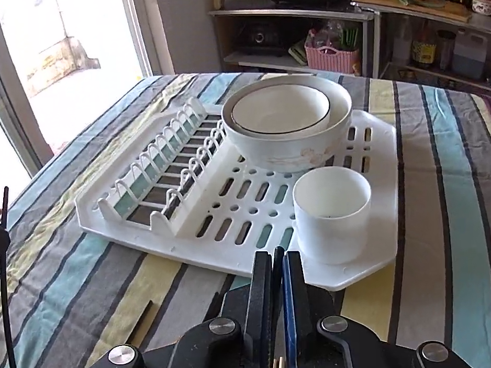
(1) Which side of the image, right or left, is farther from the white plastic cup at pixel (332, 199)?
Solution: Left.
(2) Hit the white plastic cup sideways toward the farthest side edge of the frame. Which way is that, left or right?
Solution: Left.
